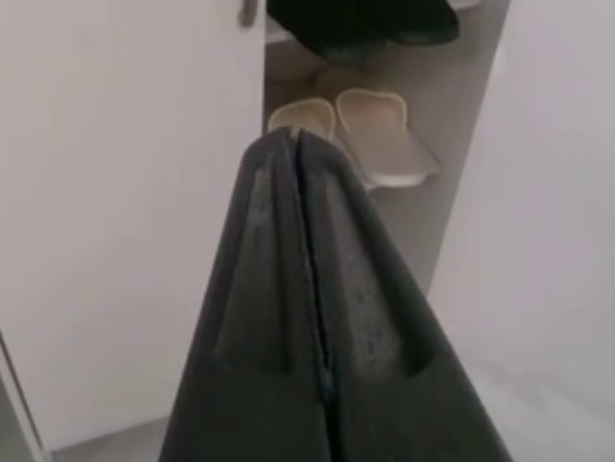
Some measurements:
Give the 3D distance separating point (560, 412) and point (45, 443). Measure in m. 0.723 m
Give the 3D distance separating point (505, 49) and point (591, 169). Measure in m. 0.141 m
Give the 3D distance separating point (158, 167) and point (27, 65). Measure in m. 0.148 m
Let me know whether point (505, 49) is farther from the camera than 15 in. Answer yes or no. Yes
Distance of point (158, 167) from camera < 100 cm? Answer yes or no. Yes
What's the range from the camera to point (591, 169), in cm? 72.0 cm
